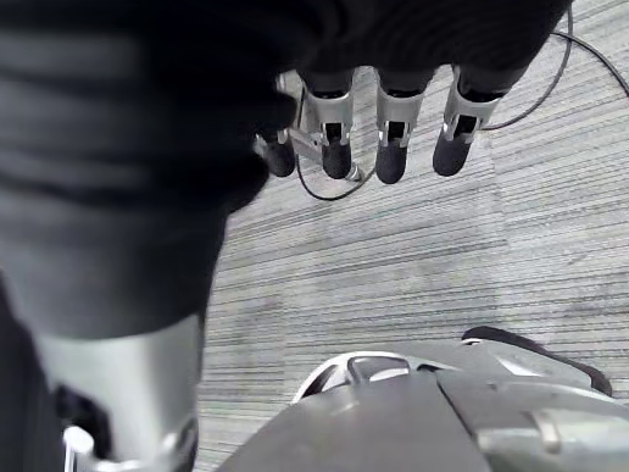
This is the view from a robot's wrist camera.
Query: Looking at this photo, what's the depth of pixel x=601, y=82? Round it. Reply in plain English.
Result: The depth is 20 inches.
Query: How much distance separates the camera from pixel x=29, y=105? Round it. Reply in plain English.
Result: It's roughly 2 inches from the lens.
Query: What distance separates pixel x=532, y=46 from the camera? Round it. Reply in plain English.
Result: Approximately 3 inches.
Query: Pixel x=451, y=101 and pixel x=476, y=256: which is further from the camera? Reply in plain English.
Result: I think pixel x=476, y=256.
